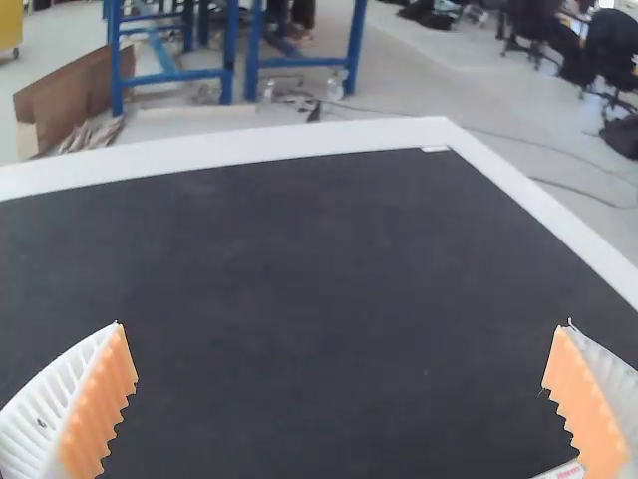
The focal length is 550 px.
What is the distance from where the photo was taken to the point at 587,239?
2.897 feet

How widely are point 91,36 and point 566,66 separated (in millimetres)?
4569

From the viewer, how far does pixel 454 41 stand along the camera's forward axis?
5.395 meters

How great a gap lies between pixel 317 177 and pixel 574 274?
0.453 m

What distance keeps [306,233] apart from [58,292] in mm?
362

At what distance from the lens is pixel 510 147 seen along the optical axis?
3.156m

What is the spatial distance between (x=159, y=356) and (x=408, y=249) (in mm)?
385

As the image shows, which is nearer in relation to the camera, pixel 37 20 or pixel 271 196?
pixel 271 196

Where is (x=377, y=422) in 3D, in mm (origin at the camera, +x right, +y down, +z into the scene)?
(33, 172, 524)

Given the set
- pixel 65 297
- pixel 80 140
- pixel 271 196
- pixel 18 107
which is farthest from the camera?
pixel 80 140

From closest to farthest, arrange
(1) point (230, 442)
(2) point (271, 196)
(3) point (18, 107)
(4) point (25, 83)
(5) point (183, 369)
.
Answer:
(1) point (230, 442)
(5) point (183, 369)
(2) point (271, 196)
(3) point (18, 107)
(4) point (25, 83)

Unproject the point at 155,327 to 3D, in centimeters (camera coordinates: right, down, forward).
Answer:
(-21.3, 8.8, 58.5)

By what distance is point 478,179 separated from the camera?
1005 millimetres

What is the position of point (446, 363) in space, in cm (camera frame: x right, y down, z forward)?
(11.6, 12.9, 60.4)

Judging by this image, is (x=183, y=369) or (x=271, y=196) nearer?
(x=183, y=369)

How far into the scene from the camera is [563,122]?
12.365 ft

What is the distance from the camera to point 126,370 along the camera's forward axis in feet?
0.396

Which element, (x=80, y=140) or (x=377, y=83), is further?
(x=377, y=83)

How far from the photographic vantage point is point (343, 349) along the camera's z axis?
60.4 centimetres

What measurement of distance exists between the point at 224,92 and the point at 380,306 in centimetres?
261.0

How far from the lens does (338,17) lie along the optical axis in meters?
5.030

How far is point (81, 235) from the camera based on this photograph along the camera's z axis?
701 millimetres

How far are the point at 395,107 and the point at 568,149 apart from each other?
1190 millimetres
